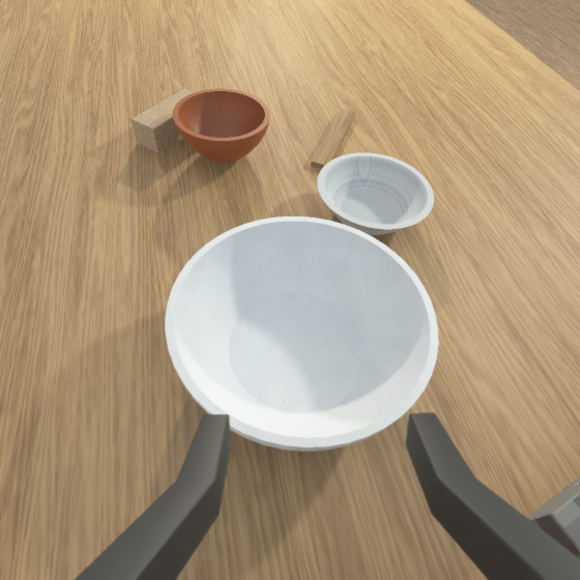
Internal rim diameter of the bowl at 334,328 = 13.9cm
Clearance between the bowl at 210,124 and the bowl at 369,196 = 5.9cm
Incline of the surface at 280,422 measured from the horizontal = 42°
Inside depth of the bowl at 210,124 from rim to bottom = 3.7cm
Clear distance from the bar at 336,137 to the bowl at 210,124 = 4.8cm
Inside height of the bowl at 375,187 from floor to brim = 2.4cm
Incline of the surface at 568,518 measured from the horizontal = 0°
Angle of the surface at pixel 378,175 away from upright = 38°
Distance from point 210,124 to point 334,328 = 23.4cm
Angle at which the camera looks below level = 53°
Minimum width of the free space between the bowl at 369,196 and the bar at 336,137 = 2.4cm
